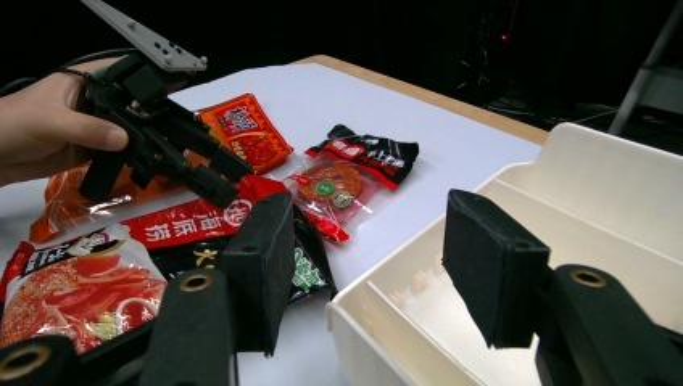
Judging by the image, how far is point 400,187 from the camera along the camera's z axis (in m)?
0.35

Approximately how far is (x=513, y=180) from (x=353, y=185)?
138 mm

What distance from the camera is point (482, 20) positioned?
5.527ft

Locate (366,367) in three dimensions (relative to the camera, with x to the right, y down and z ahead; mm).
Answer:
(12, 80, 159)

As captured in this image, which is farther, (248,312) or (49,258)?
(49,258)

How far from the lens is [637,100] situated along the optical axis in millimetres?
1337

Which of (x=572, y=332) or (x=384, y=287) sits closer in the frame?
(x=572, y=332)

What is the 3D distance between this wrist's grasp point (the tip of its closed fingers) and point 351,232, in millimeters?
198

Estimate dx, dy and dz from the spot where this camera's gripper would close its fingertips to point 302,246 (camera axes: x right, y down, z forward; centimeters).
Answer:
(-3.8, 3.3, 14.7)

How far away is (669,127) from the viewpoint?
5.375ft

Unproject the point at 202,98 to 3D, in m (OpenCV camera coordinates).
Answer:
(-0.217, -0.147, 0.545)

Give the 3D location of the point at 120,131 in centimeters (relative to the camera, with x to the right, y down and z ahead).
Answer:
(-16.4, -4.6, 25.9)

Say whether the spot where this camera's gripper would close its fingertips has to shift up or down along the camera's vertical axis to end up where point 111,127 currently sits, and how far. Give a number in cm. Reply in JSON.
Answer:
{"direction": "up", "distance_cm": 5.5}

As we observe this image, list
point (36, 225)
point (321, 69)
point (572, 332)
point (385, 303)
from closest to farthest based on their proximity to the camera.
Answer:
point (572, 332), point (385, 303), point (36, 225), point (321, 69)

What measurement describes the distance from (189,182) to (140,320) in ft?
0.36

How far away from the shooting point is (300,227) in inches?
11.09

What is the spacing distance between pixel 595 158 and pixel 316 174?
0.745 ft

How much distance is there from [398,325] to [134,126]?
238mm

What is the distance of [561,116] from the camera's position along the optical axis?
5.850ft

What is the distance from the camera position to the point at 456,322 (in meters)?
0.24

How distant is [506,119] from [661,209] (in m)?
0.27

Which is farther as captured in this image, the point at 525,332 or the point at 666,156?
the point at 666,156

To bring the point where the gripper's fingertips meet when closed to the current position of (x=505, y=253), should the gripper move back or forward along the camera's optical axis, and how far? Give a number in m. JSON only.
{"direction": "back", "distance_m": 0.043}

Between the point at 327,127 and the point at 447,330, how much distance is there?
0.30 m

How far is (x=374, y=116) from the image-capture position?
0.48 metres

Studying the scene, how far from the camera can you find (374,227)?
313 mm

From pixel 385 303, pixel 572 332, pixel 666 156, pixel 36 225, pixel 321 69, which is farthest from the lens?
pixel 321 69
